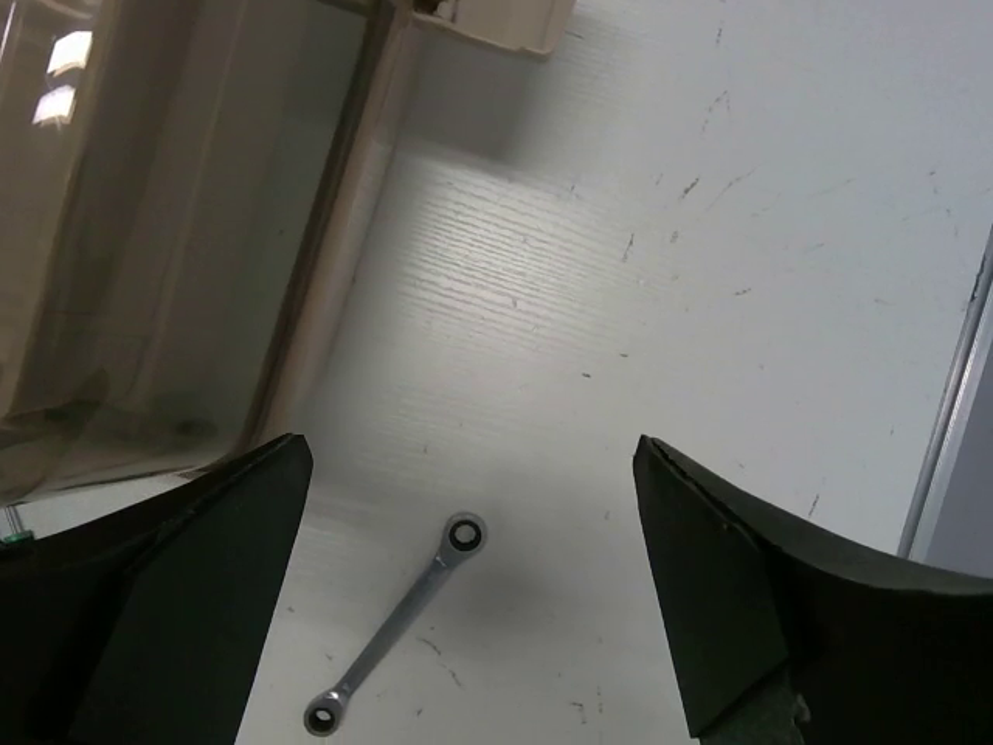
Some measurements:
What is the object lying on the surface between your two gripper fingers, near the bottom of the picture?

It is a silver wrench with a ring at each end.

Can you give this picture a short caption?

A double-ended ring wrench lies on a scuffed white surface beside a see-through plastic container, with two dark gripper fingers in the foreground.

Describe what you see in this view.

My two dark gripper fingers are over a white, marked surface with a metal wrench on it, a transparent beige-rimmed container at the upper left, and a metallic edge along the right side.

What's the spacing between the jaw tips and the short silver wrench located at (396, 623)? Reply in plain English.

Measured at the fingertips, my distance to the short silver wrench located at (396, 623) is 20.1 cm.

